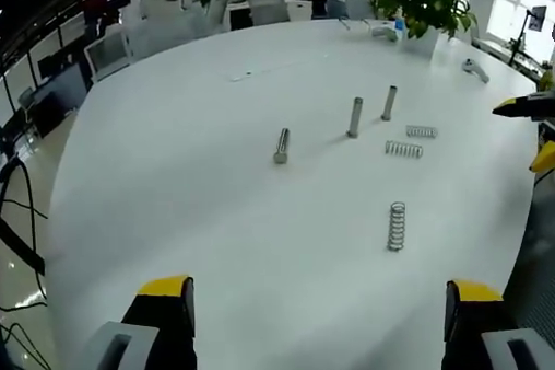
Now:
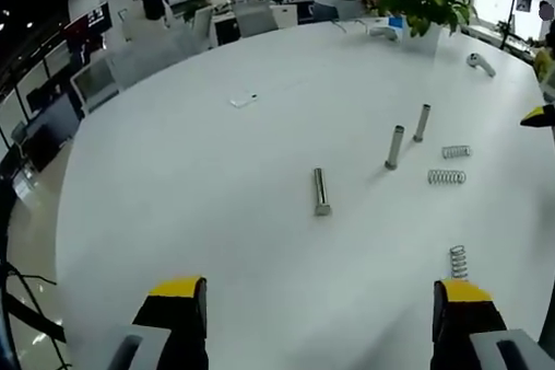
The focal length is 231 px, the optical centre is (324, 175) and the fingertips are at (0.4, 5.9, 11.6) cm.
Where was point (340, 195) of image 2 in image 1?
[299, 151]
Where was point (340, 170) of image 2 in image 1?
[305, 134]
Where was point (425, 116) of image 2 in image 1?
[392, 97]
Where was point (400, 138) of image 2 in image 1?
[359, 109]
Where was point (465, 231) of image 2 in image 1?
[412, 195]
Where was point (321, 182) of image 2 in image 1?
[285, 138]
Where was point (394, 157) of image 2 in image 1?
[355, 126]
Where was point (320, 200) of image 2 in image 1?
[279, 150]
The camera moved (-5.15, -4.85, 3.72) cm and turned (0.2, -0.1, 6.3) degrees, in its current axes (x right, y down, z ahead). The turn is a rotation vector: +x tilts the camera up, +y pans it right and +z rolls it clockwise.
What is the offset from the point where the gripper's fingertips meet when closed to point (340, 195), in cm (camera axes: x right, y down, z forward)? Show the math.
Match in image 1: (299, 151)
Lens distortion: small
Without the rotation = (299, 151) rotated by (-0.2, 0.1, -6.3) degrees = (297, 155)
Shift in x = 297 − 340 = -43 px
Pixels from centre = 297 − 324 = -27 px
Depth = (focal length × move right − pixels from centre × move ahead) / shift = (231 × (-5.15) − (-27) × 3.72) / (-43) = (-1189.65 − (-100.44)) / (-43) = -1089.21 / (-43) = 25.3 cm
Right of the camera = (x − centre x) × depth / focal length = (340 − 324) × 25.3 / 231 = 1.8 cm
Down from the camera = (y − centre y) × depth / focal length = (195 − 175) × 25.3 / 231 = 2.2 cm
Offset = (right, down, depth) − fingertips = (1.8, 2.2, 25.3) − (0.4, 5.9, 11.6) = (1.4, -3.7, 13.7) cm
Between the fingers? no
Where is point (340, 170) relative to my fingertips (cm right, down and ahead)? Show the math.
Match in image 1: (305, 134)
Lens distortion: small
Without the rotation = (305, 134) rotated by (-0.2, 0.1, -6.3) degrees = (301, 137)
Shift in x = 301 − 340 = -39 px
Pixels from centre = 301 − 324 = -23 px
Depth = (focal length × move right − pixels from centre × move ahead) / shift = (231 × (-5.15) − (-23) × 3.72) / (-39) = (-1189.65 − (-85.56)) / (-39) = -1104.09 / (-39) = 28.3 cm
Right of the camera = (x − centre x) × depth / focal length = (340 − 324) × 28.3 / 231 = 2.0 cm
Down from the camera = (y − centre y) × depth / focal length = (170 − 175) × 28.3 / 231 = -0.6 cm
Offset = (right, down, depth) − fingertips = (2.0, -0.6, 28.3) − (0.4, 5.9, 11.6) = (1.6, -6.5, 16.7) cm
Between the fingers? no
